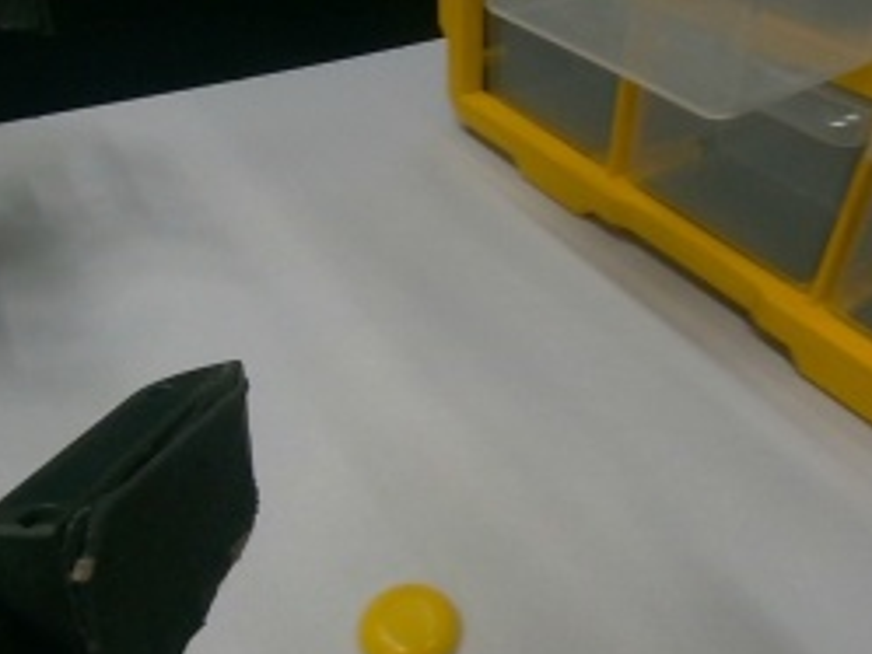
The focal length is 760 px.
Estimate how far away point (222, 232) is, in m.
0.370
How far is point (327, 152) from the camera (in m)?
0.434
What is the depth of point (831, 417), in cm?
28.7
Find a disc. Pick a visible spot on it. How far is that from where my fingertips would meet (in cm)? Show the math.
Where the fingertips would meet: at (555, 418), depth: about 11.2 cm
Disc: at (411, 631), depth: about 21.4 cm
Ahead = object depth - fingertip depth = 21.4 - 11.2 = 10.2 cm
Right of the fingertips: about -3.2 cm
Down from the fingertips: about 6.8 cm
Distance = sqrt(ahead^2 + right^2 + down^2) = sqrt(10.2^2 + (-3.2)^2 + 6.8^2) = 12.7 cm
